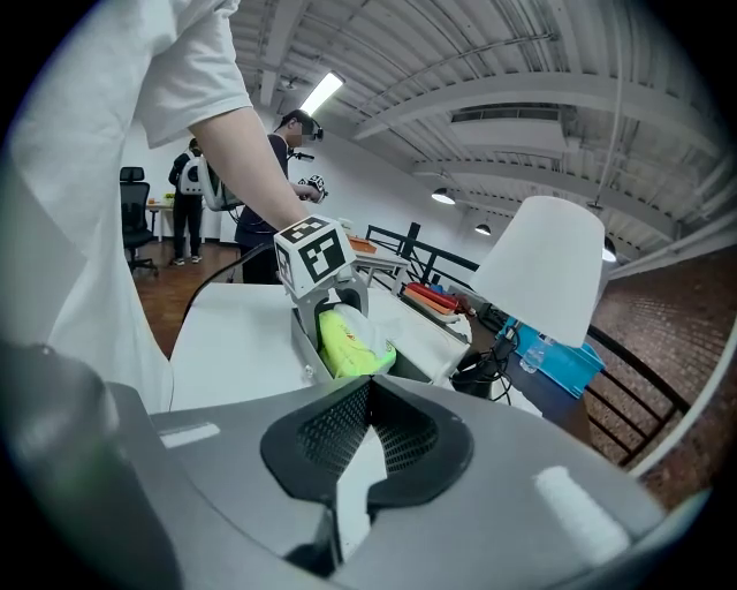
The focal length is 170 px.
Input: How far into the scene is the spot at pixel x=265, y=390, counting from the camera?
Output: 208 millimeters.
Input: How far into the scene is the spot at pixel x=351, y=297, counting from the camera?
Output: 303 millimeters.
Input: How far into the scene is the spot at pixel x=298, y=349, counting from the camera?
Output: 301 millimeters.
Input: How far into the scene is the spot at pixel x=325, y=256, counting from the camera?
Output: 203 millimeters.
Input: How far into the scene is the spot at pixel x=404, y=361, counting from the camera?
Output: 266 millimeters.
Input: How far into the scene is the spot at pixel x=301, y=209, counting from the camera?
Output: 259 millimeters.
